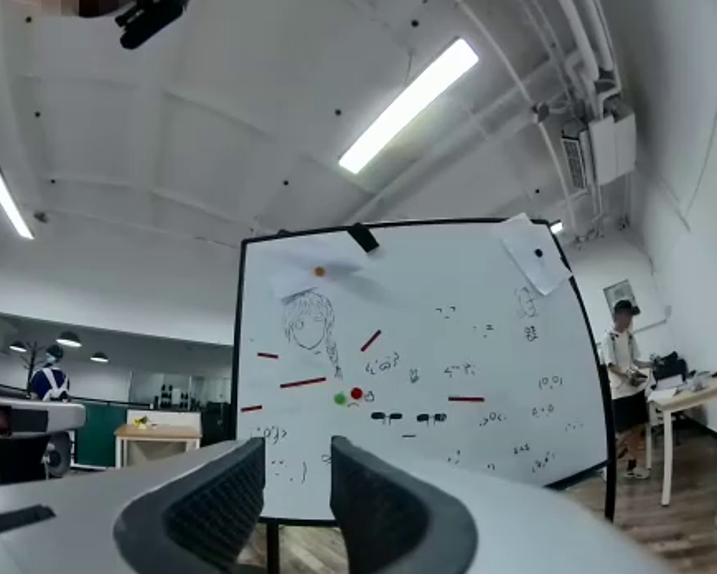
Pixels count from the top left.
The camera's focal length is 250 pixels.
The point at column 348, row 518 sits 79 millimeters from the camera.
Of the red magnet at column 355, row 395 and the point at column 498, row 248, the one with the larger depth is the point at column 498, row 248.
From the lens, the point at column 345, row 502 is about 83 millimeters away.
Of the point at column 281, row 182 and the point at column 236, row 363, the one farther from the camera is the point at column 281, row 182.
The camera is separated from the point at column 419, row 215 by 3398 millimeters.
